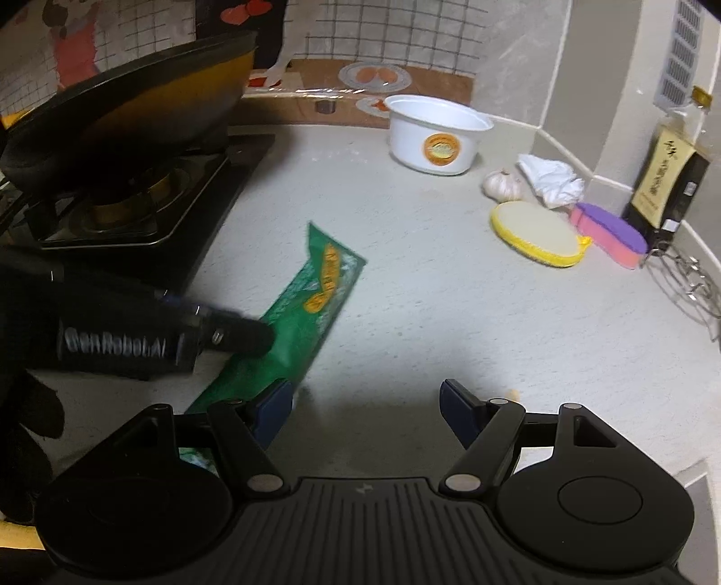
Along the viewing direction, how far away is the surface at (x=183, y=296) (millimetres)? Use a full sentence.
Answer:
Looking through the camera, the surface at (x=183, y=296) is about 228mm away.
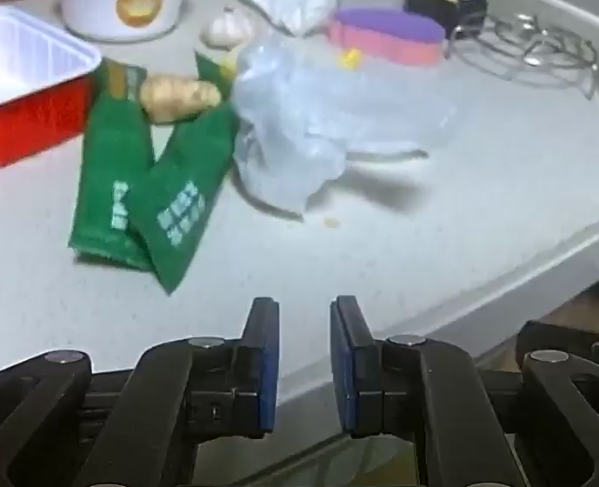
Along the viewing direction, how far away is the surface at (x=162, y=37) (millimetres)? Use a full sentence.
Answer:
Looking through the camera, the surface at (x=162, y=37) is about 597mm away.
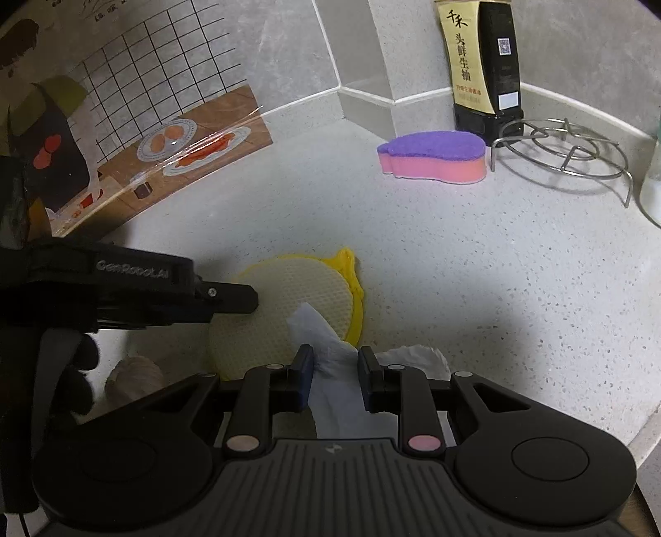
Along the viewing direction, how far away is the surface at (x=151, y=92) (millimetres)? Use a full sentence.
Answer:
Looking through the camera, the surface at (x=151, y=92) is about 364mm away.
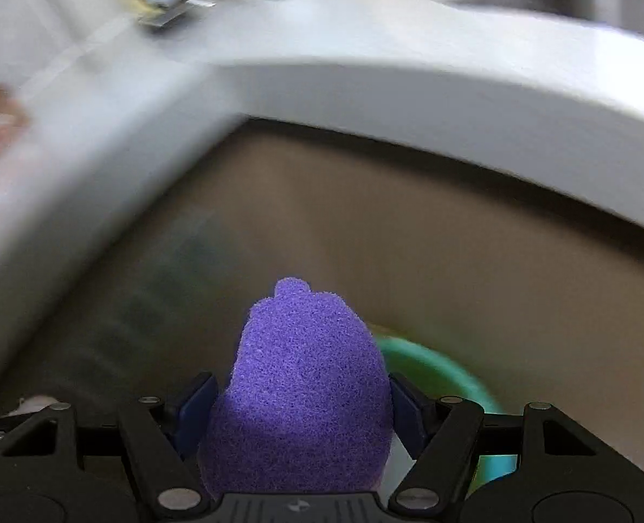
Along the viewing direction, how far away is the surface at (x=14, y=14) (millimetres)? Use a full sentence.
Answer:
Looking through the camera, the surface at (x=14, y=14) is about 472mm away.
